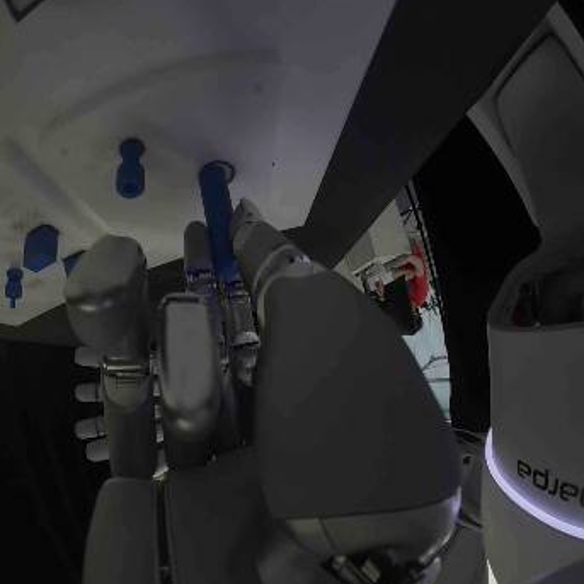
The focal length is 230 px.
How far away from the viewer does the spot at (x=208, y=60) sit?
6.9 cm.
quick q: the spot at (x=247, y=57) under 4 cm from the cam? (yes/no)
No.
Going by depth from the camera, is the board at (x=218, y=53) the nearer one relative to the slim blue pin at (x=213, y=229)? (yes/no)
Yes.
